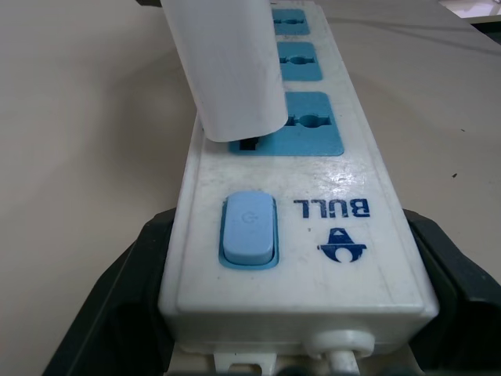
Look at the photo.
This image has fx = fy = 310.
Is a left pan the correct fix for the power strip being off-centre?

No.

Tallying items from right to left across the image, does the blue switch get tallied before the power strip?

No.

